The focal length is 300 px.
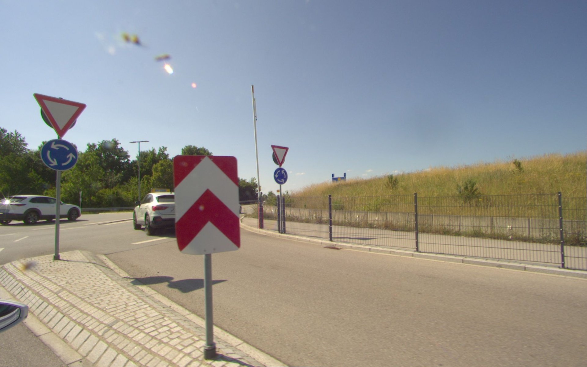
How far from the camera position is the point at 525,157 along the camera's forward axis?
60.2ft

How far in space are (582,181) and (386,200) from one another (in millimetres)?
8526

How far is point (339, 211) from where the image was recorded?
1539 centimetres

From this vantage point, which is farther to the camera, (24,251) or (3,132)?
(3,132)

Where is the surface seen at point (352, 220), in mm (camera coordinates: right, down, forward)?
(2852, 1440, 14511)

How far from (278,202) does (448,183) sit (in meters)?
11.8

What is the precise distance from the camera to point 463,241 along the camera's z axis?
9.56 m

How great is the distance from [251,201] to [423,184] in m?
17.3

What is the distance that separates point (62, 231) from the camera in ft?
39.7

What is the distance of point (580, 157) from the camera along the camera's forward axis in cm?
1782

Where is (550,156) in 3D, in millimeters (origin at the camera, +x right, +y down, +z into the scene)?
(17492, -2128, 20455)

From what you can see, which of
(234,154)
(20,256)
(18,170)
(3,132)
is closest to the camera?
(234,154)

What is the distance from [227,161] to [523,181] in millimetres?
17885

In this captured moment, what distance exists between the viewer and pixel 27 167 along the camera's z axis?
154ft

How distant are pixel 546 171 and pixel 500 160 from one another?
19.6 feet

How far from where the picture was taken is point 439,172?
72.1 feet

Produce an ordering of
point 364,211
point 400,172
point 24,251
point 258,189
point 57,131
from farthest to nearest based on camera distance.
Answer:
point 400,172, point 364,211, point 24,251, point 57,131, point 258,189

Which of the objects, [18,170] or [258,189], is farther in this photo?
[18,170]

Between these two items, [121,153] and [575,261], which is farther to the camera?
[121,153]

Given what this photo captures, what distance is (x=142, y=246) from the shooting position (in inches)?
332

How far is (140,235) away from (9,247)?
3469 millimetres

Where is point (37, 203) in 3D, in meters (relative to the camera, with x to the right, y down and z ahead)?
(-14.06, 0.75, 16.43)

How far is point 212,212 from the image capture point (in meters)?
2.26
